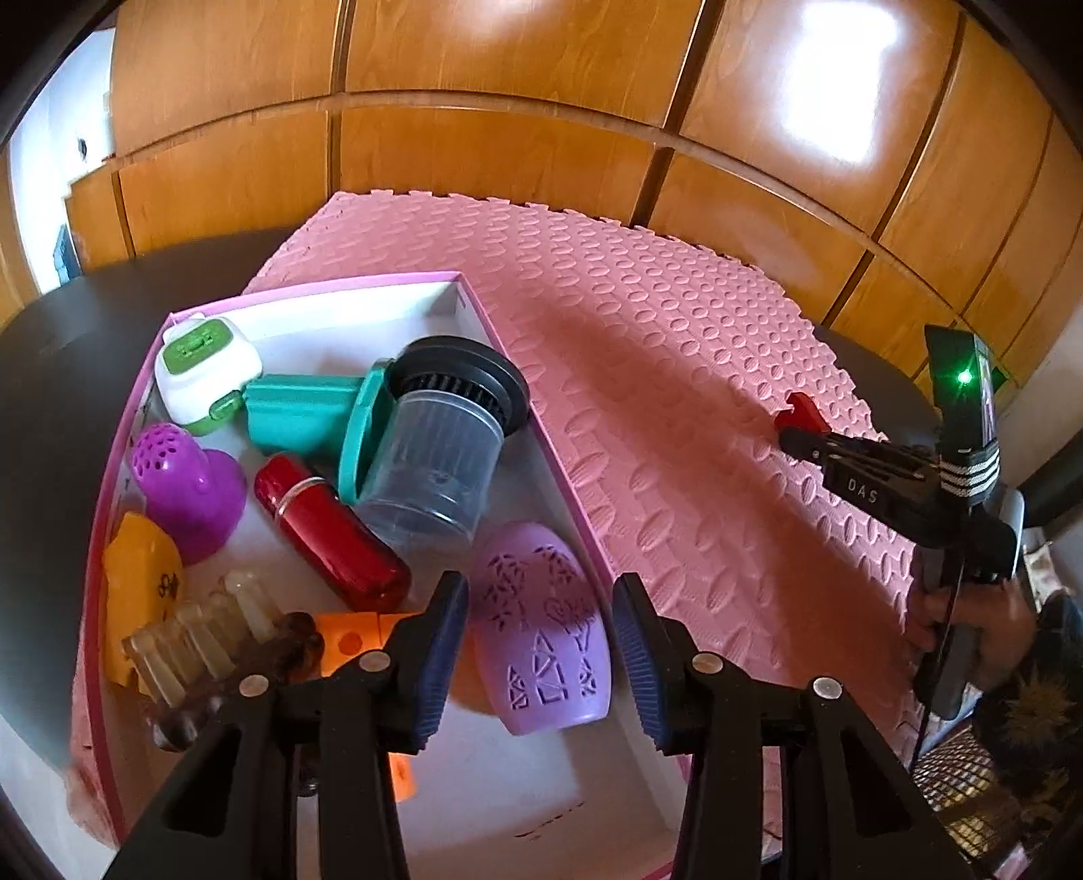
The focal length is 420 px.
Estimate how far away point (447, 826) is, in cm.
9.6
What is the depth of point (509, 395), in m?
0.156
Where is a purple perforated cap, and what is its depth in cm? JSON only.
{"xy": [535, 621], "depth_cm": 11.2}
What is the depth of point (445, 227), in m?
0.337
